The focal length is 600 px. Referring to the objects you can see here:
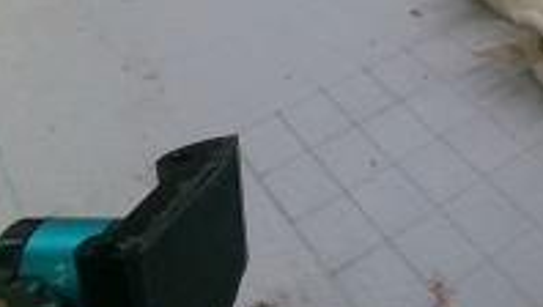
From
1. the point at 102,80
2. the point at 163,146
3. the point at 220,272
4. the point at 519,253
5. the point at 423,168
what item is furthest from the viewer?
the point at 102,80

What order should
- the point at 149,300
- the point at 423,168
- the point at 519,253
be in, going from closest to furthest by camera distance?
the point at 149,300 → the point at 519,253 → the point at 423,168

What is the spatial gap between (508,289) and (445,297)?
1.8cm

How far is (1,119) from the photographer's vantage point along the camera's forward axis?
254 mm

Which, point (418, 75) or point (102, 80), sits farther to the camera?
point (102, 80)

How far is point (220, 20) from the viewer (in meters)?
0.28

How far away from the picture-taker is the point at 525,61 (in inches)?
8.63

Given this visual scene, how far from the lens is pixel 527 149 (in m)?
0.19

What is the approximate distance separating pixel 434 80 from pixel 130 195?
117 millimetres

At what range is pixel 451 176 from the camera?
0.618ft

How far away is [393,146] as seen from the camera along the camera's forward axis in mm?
203

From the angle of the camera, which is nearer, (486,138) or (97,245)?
(97,245)

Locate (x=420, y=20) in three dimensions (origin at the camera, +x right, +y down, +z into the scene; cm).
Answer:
(6.5, -5.8, 25.2)

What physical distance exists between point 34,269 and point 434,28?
20.2 centimetres

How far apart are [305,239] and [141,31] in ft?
0.48

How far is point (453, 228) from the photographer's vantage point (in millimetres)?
174

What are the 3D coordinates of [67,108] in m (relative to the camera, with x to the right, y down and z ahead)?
(-0.077, -0.018, 0.251)

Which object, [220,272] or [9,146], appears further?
[9,146]

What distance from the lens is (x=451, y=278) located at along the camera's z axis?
0.16 meters

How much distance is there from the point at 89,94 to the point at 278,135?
0.279 feet

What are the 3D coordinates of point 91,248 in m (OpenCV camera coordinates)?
(-0.020, 0.011, 0.074)

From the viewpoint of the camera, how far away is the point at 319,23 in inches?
10.39

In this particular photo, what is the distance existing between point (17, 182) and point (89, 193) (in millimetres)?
28
